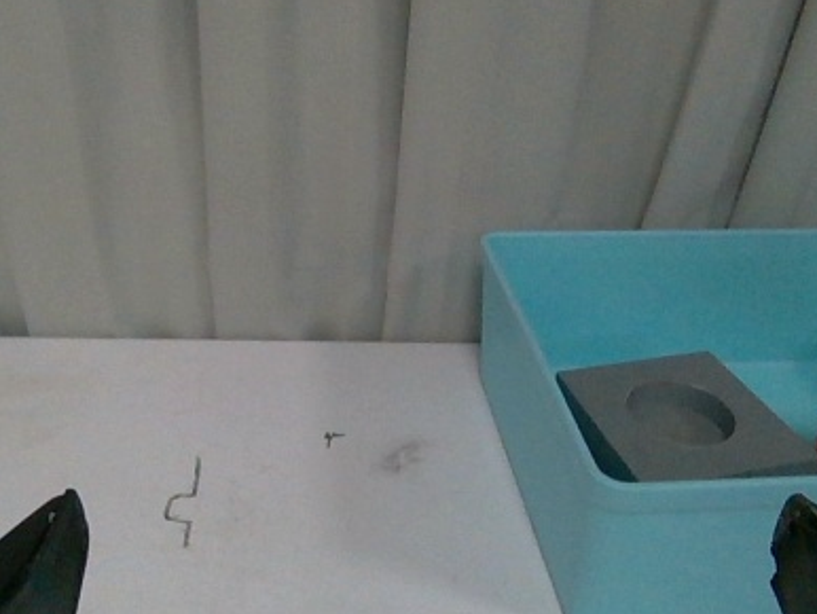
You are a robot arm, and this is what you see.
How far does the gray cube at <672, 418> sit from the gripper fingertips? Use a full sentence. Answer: The gap between the jaw tips and the gray cube at <672, 418> is about 36.1 cm.
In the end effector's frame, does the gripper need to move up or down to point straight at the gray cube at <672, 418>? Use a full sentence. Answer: For pointing at the gray cube at <672, 418>, the required vertical shift in the gripper's frame is down.
